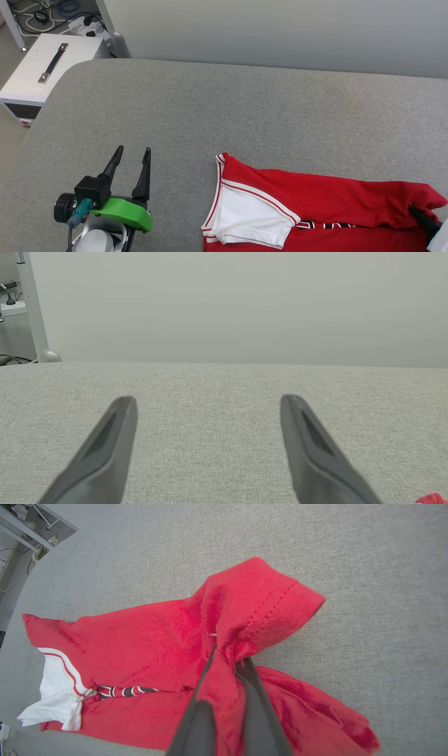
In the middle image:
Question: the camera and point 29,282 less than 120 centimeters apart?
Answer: Yes.

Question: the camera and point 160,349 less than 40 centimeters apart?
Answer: No.

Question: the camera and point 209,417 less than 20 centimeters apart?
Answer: No.

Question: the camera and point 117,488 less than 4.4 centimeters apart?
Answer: No.

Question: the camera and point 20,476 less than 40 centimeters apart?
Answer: Yes.

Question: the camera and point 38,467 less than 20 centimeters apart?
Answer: No.

